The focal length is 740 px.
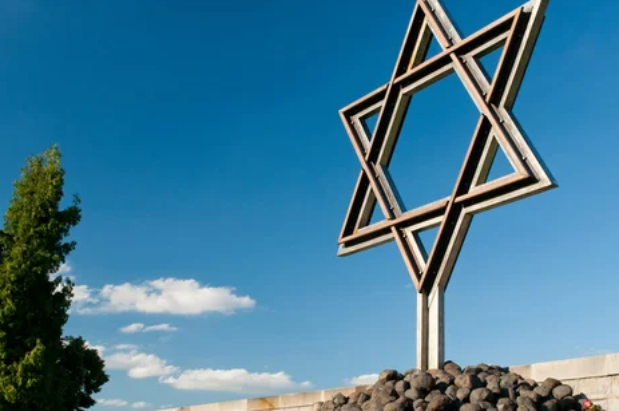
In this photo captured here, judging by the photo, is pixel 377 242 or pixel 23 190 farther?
pixel 23 190

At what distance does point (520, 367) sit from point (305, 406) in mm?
3519

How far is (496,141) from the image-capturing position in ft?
33.1

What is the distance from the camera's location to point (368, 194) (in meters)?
12.0

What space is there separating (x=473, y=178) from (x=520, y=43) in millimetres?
1899

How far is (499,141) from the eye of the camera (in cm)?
990

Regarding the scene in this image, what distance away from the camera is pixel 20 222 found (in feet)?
65.7

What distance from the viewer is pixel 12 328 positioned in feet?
63.2

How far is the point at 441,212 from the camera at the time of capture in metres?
10.8

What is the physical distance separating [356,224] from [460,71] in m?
3.02

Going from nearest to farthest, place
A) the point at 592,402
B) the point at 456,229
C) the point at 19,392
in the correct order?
1. the point at 592,402
2. the point at 456,229
3. the point at 19,392

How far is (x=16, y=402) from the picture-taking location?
18.3 m

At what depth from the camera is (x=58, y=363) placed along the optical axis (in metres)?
20.6

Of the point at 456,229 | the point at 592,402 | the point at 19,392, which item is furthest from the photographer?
the point at 19,392

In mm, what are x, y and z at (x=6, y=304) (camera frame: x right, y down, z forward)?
(-7923, 2582, 18976)

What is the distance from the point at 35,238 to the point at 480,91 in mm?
13885

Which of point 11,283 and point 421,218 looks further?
point 11,283

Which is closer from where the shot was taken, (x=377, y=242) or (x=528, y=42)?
(x=528, y=42)

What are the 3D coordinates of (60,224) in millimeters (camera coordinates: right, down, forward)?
(-6950, 521, 20415)

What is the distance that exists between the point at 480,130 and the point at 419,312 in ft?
8.97

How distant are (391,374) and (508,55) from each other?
464 centimetres

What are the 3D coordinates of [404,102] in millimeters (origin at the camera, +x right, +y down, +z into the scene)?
(1484, -1611, 11689)

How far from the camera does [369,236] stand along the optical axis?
1184cm
